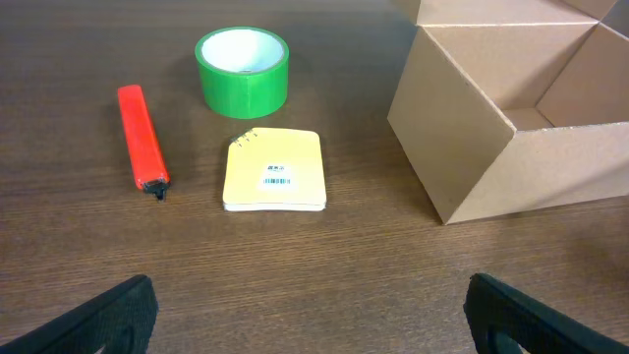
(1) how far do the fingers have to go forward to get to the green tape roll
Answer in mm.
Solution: 293 millimetres
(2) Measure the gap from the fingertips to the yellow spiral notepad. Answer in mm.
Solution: 169 millimetres
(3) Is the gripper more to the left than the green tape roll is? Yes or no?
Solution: no
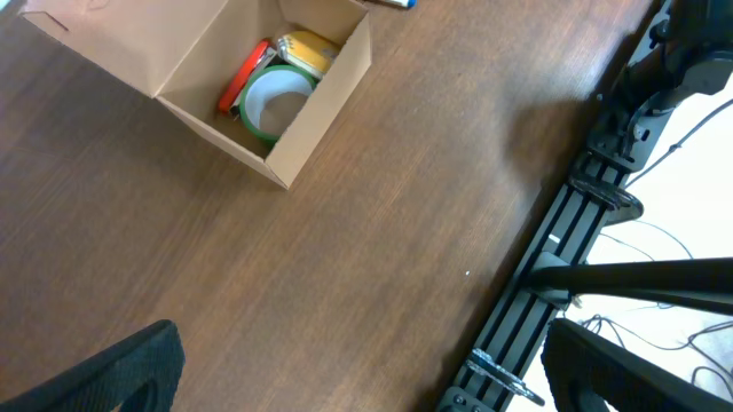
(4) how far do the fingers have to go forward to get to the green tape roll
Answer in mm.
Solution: 377 millimetres
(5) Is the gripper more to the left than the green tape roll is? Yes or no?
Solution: no
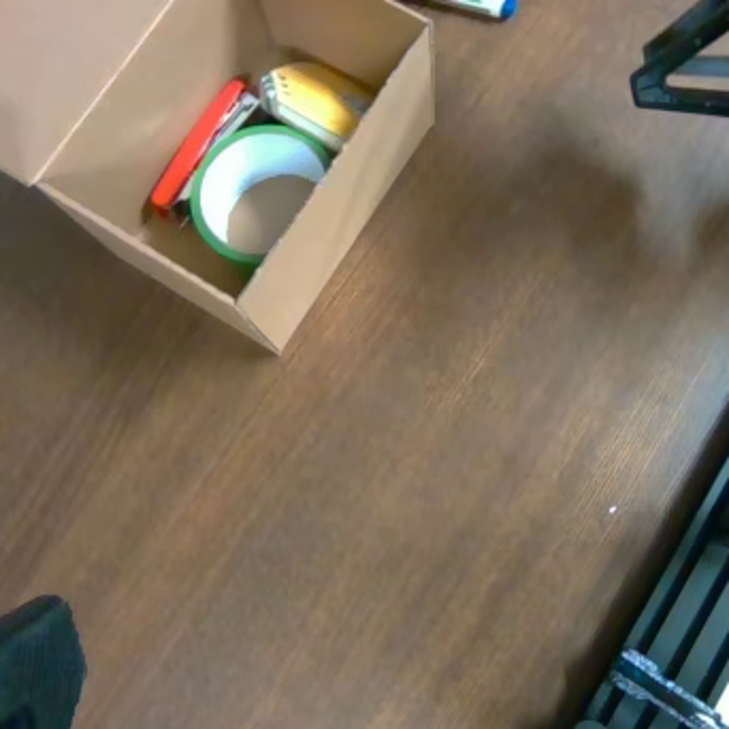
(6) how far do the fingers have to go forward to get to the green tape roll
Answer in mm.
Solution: 379 millimetres
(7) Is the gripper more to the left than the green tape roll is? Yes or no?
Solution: no
